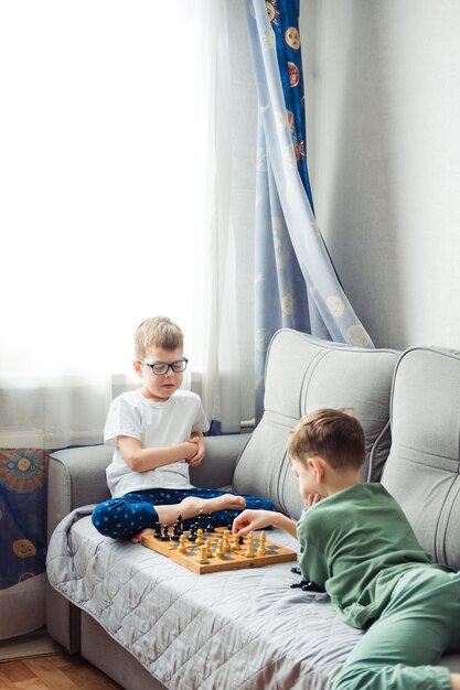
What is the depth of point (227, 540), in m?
2.374
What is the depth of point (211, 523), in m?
2.578
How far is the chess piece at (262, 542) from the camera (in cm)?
237.5
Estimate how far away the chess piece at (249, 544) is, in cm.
235.4
